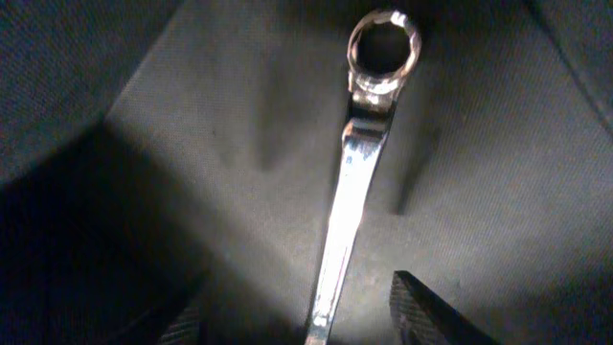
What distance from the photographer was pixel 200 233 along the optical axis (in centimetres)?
13.2

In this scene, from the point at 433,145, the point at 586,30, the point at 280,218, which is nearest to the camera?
the point at 586,30

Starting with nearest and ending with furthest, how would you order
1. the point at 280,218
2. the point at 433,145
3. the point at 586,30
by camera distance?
the point at 586,30
the point at 433,145
the point at 280,218

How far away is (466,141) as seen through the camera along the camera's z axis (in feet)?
0.300

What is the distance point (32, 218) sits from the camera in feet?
0.406

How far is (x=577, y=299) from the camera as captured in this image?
0.106 meters

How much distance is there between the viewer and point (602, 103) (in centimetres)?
7.8

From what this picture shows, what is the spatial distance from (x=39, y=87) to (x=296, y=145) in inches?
2.74

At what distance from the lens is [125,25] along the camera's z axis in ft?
0.265

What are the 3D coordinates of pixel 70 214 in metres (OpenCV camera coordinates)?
(-0.104, 0.019, 0.137)

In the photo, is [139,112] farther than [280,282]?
No

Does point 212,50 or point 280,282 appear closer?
point 212,50

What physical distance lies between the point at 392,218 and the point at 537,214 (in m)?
0.044

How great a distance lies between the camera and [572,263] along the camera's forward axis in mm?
101

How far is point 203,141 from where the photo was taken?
11.1 centimetres

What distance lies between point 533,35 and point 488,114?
0.021 m

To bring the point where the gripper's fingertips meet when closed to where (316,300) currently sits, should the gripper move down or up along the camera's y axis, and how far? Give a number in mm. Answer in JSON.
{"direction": "down", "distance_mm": 20}

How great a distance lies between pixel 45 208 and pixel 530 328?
199 mm

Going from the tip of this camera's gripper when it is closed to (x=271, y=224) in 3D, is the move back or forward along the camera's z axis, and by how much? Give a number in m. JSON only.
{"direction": "forward", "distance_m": 0.027}

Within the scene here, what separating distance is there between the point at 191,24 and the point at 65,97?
41 mm

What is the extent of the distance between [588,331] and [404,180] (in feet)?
0.288

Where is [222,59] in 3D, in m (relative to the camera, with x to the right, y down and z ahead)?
(-0.025, -0.035, 0.097)

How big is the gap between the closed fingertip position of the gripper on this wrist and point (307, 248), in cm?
2.8

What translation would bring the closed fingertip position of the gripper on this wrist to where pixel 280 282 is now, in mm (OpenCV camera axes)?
(-10, 13, 40)

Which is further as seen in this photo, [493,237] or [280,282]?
[280,282]

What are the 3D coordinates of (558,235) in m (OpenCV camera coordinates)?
(0.081, 0.020, 0.098)

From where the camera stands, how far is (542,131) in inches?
3.36
